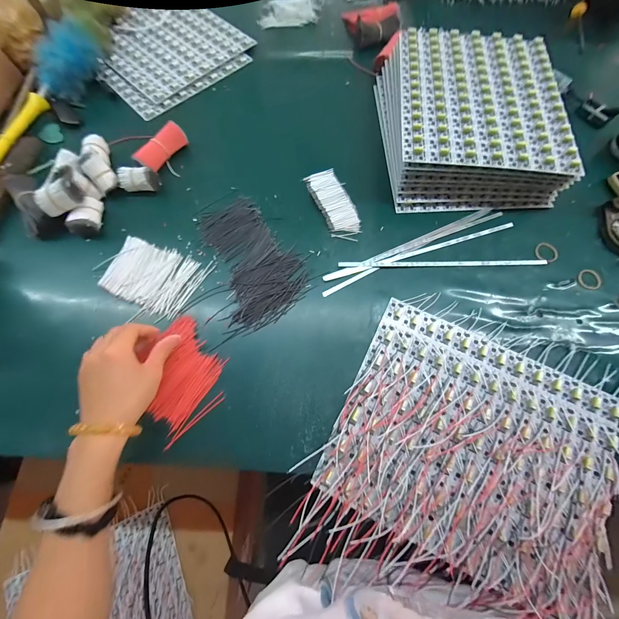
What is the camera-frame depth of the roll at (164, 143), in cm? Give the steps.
Edges: (142, 165), (181, 129)
Actual size across the line of sight ≈ 8.7 cm
Apparent size = √((181 − 142)² + (165 − 129)²) = 53 px
Focal length ≈ 280 px
Distance from the camera = focal length × actual size ÷ apparent size = 280 × 8.7 ÷ 53 = 46.0 cm
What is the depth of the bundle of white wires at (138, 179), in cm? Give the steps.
Edges: (117, 180), (159, 179)
Actual size across the line of sight ≈ 6.4 cm
Apparent size = √((159 − 117)² + (180 − 179)²) = 42 px
Distance from the camera = focal length × actual size ÷ apparent size = 280 × 6.4 ÷ 42 = 42.7 cm
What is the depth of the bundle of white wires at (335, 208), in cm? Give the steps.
Edges: (316, 173), (352, 239)
Actual size across the line of sight ≈ 11.6 cm
Apparent size = √((352 − 316)² + (239 − 173)²) = 75 px
Distance from the camera = focal length × actual size ÷ apparent size = 280 × 11.6 ÷ 75 = 43.3 cm
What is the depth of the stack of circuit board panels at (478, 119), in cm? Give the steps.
Edges: (379, 125), (571, 126)
Actual size across the line of sight ≈ 31.1 cm
Apparent size = √((571 − 379)² + (126 − 125)²) = 192 px
Distance from the camera = focal length × actual size ÷ apparent size = 280 × 31.1 ÷ 192 = 45.4 cm
